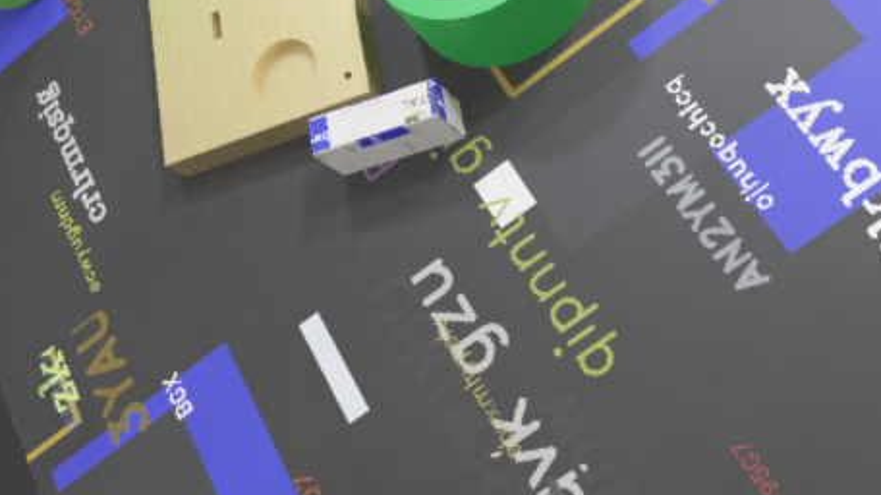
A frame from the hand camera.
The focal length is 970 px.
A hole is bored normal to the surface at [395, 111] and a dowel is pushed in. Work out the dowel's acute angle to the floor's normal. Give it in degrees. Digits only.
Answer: 0
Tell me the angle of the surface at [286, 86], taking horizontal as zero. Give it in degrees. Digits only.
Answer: 0
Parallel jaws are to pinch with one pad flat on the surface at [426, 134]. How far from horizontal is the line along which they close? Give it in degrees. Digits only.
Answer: 0
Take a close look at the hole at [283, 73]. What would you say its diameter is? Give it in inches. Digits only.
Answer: 1.4
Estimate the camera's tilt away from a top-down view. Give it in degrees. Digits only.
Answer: 27
